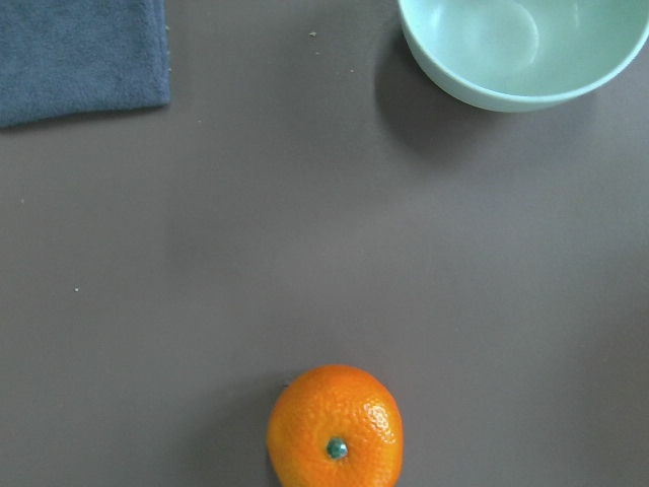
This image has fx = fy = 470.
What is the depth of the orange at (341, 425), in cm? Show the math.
Actual size ≈ 6.6 cm
Opposite edges: (269, 425), (402, 425)
Size in pixels = 402 − 269 = 133 px
Distance = focal length × actual size ÷ size in pixels = 470 × 6.6 ÷ 133 = 23.3 cm
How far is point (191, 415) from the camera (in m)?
0.279
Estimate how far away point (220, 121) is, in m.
0.302
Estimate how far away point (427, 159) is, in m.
0.293
